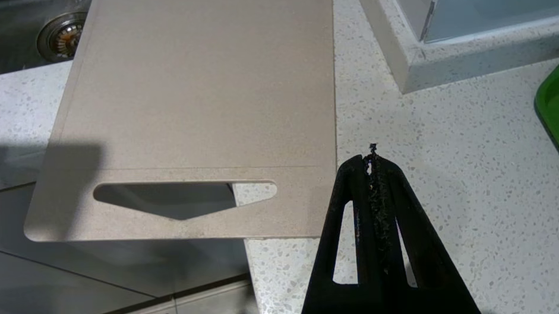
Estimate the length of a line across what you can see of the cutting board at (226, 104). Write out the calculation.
Real size ≈ 25.1 cm
Endpoints: (60, 104), (334, 104)
Size in pixels = 334 - 60 = 274 px
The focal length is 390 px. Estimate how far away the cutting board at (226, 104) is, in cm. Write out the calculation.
Distance = focal length * real size / size in pixels = 390 * 25.1 / 274 = 35.7 cm
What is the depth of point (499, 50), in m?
0.34
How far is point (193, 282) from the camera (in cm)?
102.8
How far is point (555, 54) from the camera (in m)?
0.37
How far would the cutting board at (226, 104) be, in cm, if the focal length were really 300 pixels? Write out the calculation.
Distance = focal length * real size / size in pixels = 300 * 25.1 / 274 = 27.5 cm
